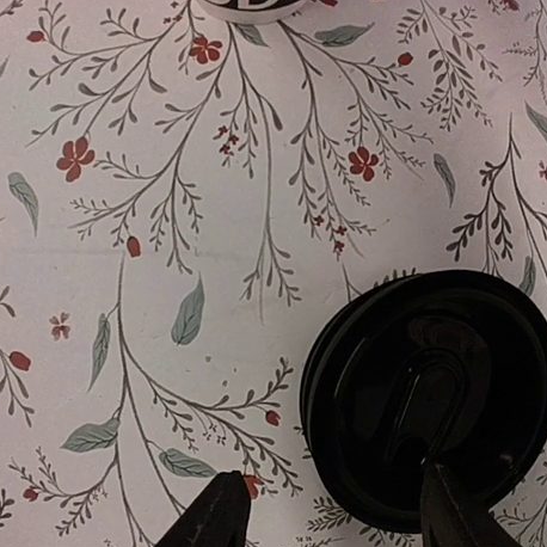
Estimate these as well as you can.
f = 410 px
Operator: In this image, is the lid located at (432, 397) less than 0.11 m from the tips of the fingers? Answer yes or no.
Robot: yes
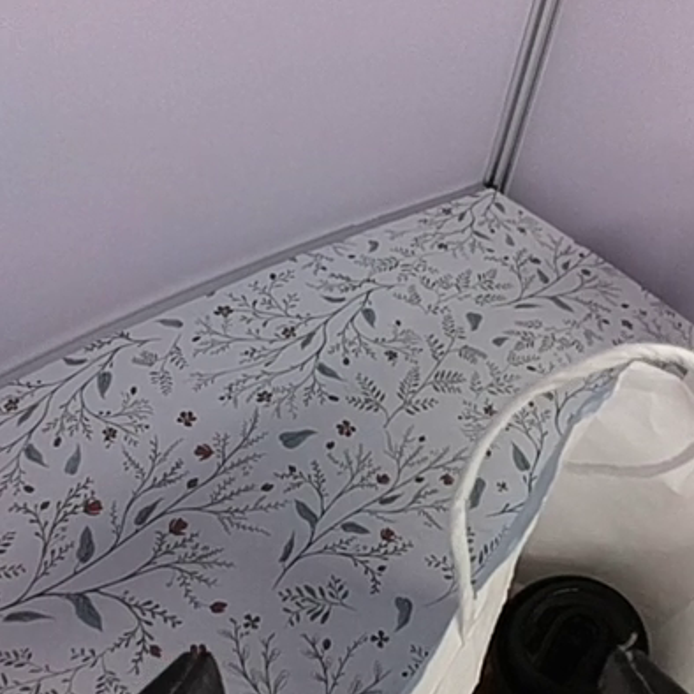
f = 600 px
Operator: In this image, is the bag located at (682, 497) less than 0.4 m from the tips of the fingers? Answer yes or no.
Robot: yes
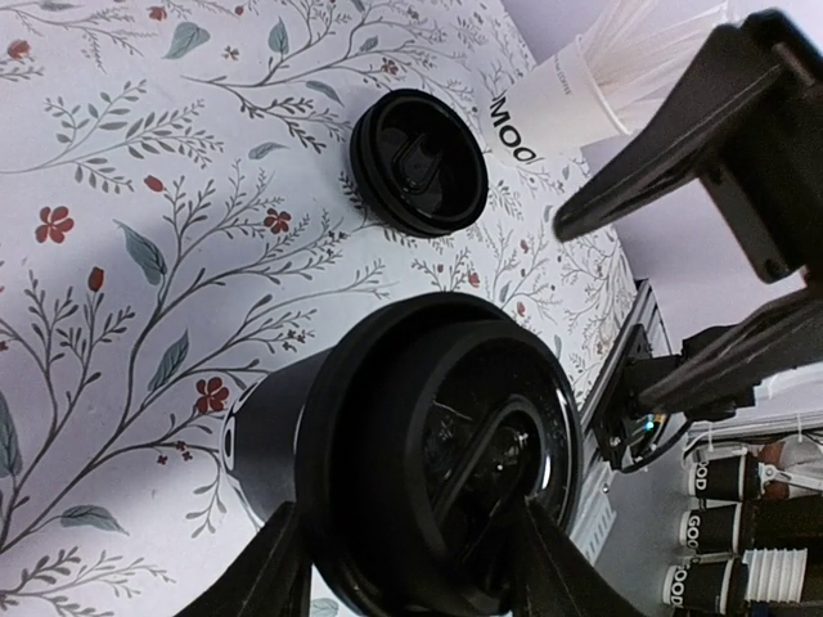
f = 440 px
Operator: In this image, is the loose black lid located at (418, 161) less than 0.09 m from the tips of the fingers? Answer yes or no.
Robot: no
